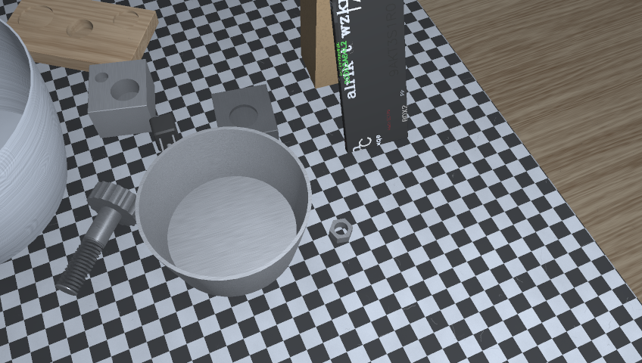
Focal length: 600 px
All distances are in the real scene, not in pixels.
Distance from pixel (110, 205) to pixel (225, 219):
10 cm
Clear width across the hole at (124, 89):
3 cm
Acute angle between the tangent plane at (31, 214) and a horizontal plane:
80°
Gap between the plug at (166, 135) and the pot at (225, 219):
3 cm
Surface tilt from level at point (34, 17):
0°
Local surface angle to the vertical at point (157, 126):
89°
